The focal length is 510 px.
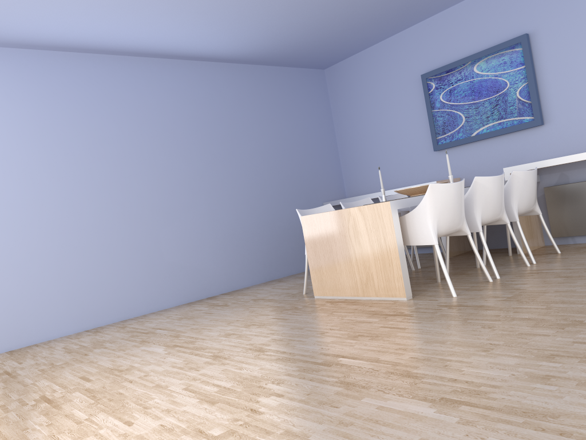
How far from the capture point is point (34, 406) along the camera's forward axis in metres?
2.59

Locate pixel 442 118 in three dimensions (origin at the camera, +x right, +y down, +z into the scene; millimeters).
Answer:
(1700, -1154, 5766)

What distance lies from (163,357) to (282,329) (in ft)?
2.57

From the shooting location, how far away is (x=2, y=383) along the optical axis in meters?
3.23

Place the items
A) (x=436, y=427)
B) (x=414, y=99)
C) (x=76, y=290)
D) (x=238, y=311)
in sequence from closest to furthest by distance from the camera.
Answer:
(x=436, y=427)
(x=238, y=311)
(x=76, y=290)
(x=414, y=99)

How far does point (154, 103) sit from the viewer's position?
18.0ft

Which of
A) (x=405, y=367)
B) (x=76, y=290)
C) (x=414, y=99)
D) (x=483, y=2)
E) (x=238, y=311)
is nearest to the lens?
(x=405, y=367)

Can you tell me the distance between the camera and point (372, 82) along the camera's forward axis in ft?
21.5

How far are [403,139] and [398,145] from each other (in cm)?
11

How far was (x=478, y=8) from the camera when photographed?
5.34 m

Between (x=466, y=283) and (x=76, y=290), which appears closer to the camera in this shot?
(x=466, y=283)

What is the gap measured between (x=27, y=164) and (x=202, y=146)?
186cm

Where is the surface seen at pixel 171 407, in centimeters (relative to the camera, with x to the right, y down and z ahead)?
(-53, 82, 221)

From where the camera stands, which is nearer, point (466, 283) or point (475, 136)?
point (466, 283)

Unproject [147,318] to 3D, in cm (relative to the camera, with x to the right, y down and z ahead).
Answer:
(-140, 95, 488)

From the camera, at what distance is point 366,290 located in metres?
3.91

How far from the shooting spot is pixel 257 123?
6340mm

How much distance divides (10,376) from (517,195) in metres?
4.11

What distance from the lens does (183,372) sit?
2756mm

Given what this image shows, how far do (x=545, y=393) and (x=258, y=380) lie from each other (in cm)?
123

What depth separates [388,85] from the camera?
637 centimetres

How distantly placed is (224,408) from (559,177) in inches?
167

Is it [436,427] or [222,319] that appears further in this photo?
[222,319]
